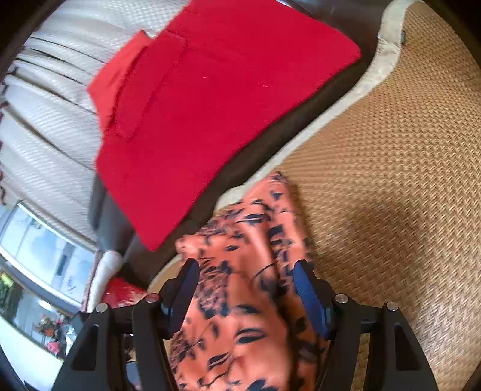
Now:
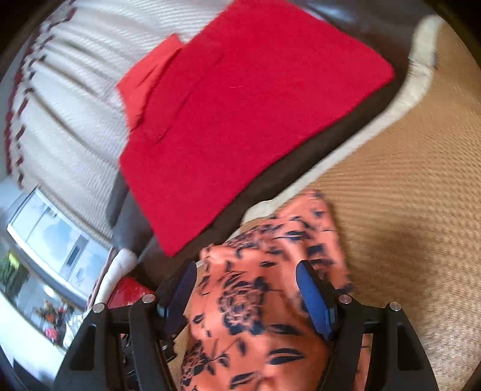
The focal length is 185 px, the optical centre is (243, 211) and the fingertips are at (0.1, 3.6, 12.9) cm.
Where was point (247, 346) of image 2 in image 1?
[219, 329]
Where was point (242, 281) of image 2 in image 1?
[211, 267]
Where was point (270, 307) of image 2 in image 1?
[234, 289]
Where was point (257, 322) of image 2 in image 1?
[225, 304]
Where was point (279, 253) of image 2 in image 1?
[241, 236]
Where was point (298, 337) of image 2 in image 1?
[260, 315]
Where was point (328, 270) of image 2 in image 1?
[288, 250]
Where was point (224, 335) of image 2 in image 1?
[200, 320]
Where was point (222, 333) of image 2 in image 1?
[198, 319]
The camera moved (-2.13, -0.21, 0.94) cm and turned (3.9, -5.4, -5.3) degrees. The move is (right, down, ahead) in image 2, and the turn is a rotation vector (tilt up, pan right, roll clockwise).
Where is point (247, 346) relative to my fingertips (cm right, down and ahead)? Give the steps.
In image 1: (219, 329)
Lens distortion: too large to triangulate
Depth ≈ 12.1 cm
Right of the camera ≈ 0.3 cm
Down from the camera ≈ 11.0 cm
From the fingertips = (right, down, depth) - fingertips = (0.3, 11.0, 12.1) - (0.1, 3.6, 12.9) = (0.2, 7.4, -0.8) cm
Between the fingers? no
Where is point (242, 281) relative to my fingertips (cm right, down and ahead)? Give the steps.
In image 1: (211, 267)
Lens distortion: too large to triangulate
Depth ≈ 18.3 cm
Right of the camera ≈ -0.1 cm
Down from the camera ≈ 7.4 cm
From the fingertips = (right, down, depth) - fingertips = (-0.1, 7.4, 18.3) - (0.1, 3.6, 12.9) = (-0.2, 3.8, 5.4) cm
Between the fingers? no
